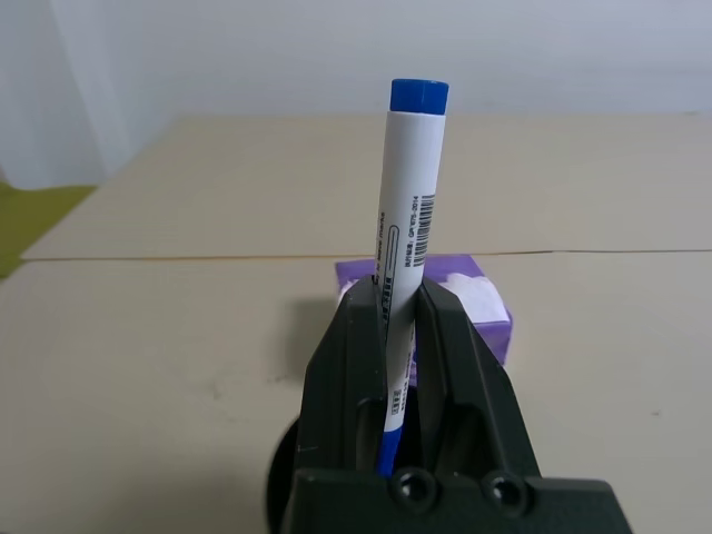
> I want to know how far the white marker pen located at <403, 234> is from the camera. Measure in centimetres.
about 11.7 cm
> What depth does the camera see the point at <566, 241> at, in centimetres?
about 49.1 cm
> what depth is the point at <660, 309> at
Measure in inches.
about 15.6 in
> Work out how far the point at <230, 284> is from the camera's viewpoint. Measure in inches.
about 16.7 in
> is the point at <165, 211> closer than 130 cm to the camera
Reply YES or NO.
YES
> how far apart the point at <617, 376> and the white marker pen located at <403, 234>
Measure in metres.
about 0.303 m
